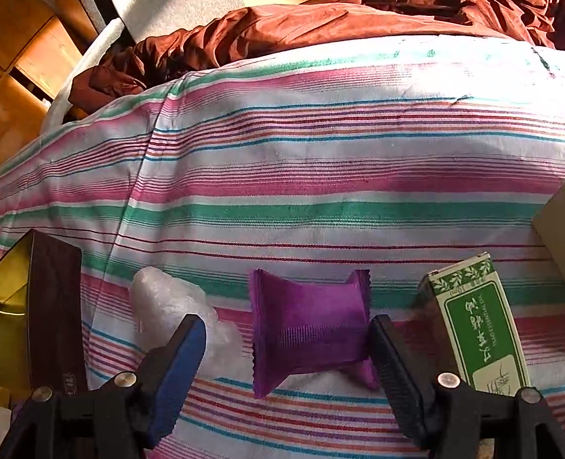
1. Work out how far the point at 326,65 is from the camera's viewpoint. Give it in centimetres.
~21.6 cm
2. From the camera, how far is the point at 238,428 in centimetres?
~13.8 cm
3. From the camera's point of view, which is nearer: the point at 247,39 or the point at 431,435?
The point at 431,435
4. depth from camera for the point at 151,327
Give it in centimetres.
~13.5 cm
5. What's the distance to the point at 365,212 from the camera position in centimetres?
~16.2 cm
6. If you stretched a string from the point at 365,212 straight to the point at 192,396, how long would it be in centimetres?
~14.4 cm
